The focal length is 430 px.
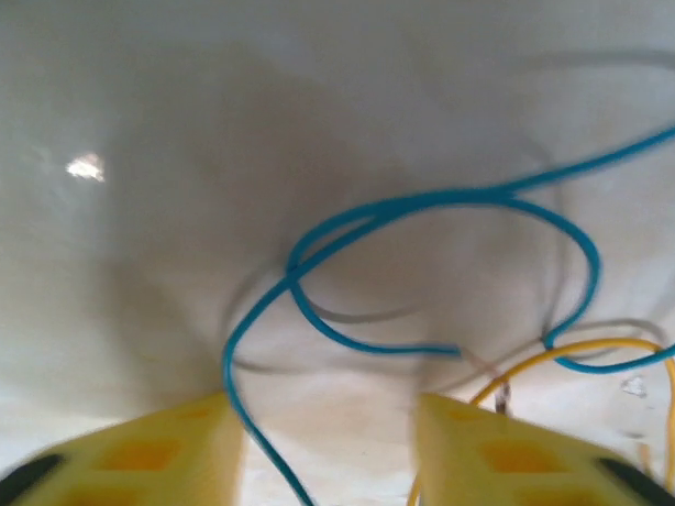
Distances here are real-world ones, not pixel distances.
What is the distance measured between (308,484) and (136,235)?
0.09m

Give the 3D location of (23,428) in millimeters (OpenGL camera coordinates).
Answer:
(-65, -36, -87)

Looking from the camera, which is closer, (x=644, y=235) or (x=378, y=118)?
(x=378, y=118)

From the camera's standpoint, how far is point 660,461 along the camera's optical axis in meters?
0.14

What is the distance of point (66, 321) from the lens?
0.239 ft

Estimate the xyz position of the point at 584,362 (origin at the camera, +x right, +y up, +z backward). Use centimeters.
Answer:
(5.7, -2.5, -10.1)

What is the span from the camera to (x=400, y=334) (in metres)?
0.09

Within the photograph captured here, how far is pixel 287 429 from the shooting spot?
0.327ft

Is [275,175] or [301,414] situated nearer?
[275,175]

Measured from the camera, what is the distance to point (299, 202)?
0.07m

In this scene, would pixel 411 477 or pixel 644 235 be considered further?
pixel 411 477

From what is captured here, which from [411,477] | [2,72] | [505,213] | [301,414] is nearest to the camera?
[2,72]

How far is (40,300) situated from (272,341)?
40 mm

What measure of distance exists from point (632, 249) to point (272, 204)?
2.67 inches

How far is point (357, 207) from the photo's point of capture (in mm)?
68

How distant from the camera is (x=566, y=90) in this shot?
0.06m

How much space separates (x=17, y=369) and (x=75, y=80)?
0.06 metres

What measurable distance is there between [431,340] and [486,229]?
27mm

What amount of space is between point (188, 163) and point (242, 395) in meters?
0.05

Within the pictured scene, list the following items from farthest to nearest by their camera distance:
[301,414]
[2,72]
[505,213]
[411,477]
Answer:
1. [411,477]
2. [301,414]
3. [505,213]
4. [2,72]

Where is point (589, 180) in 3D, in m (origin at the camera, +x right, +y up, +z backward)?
(0.042, 0.012, -0.072)

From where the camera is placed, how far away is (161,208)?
0.06 m

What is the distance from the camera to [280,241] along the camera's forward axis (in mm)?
70
